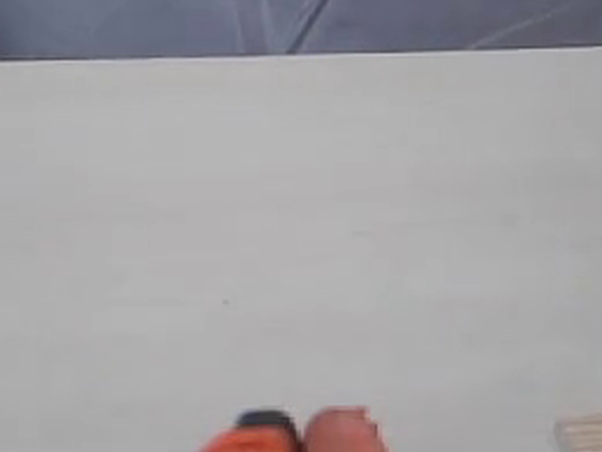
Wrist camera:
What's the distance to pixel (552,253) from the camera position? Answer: 0.513 meters
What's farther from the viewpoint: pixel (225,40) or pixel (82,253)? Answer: pixel (225,40)
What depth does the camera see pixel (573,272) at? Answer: 0.501 meters
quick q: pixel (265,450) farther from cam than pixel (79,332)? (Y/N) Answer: N
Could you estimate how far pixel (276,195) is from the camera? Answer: 0.550 meters
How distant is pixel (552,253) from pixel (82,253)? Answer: 0.209 meters
